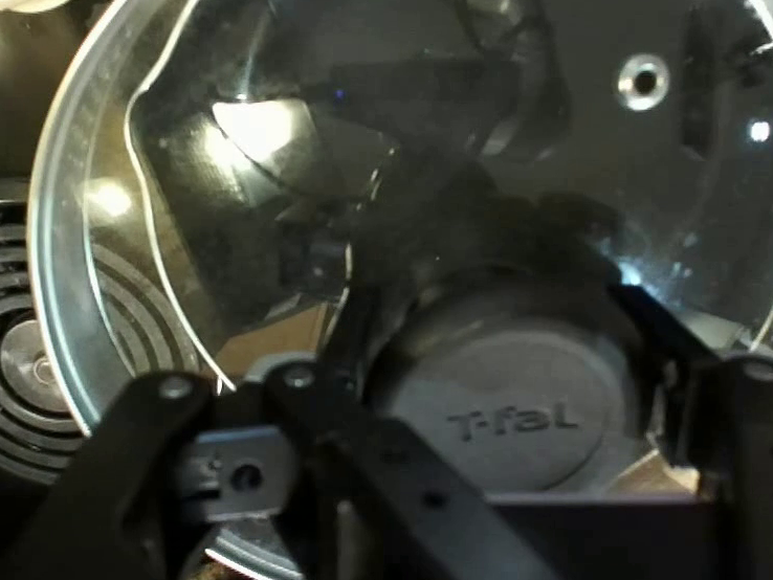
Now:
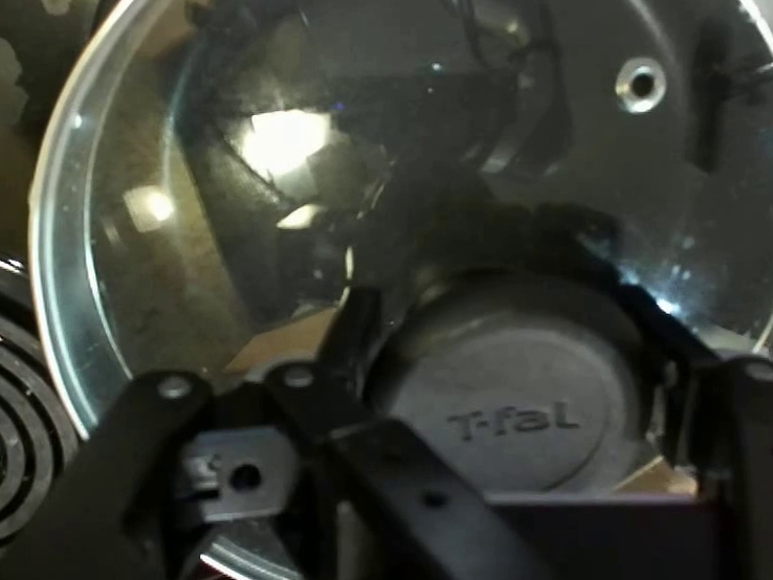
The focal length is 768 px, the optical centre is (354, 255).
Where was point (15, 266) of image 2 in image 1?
hidden
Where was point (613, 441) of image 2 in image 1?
moved
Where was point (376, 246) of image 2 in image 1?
moved
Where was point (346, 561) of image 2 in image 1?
on the gripper
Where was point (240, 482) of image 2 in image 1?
on the gripper
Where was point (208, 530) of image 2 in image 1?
on the gripper
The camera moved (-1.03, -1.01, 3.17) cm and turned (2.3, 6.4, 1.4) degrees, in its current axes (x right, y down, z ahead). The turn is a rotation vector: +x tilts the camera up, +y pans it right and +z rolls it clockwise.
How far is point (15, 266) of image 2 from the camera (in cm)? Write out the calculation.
Same point in image 1: hidden, so can't triangulate
Depth ≈ 30.1 cm
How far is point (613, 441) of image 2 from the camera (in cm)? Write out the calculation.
Same point in image 1: it moved, so can't triangulate
Depth ≈ 14.1 cm
